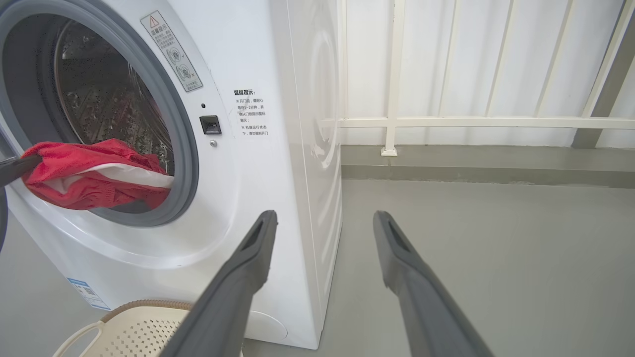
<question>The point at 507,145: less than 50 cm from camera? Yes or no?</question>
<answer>no</answer>
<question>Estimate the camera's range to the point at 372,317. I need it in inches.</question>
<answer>Depth: 21.9 in.</answer>
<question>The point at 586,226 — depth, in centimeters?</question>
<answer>About 74.7 cm.</answer>
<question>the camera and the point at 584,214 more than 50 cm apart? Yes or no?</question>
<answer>yes</answer>
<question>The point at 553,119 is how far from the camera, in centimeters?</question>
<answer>I'd estimate 99.0 cm.</answer>
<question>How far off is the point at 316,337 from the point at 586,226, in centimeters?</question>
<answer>Roughly 94.4 cm in a straight line.</answer>
